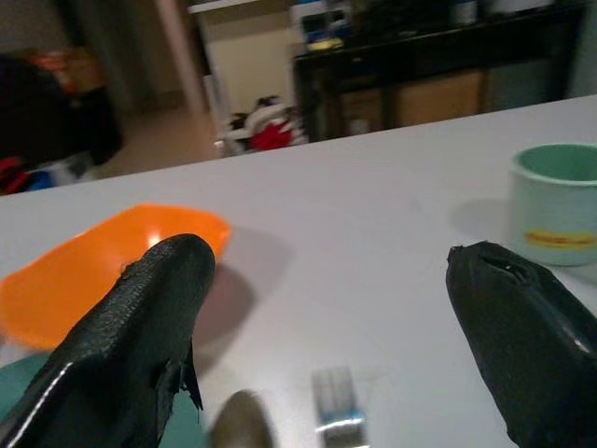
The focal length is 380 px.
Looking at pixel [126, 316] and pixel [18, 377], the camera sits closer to pixel [126, 316].
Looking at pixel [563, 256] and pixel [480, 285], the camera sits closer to pixel [480, 285].
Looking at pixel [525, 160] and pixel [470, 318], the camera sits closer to pixel [470, 318].
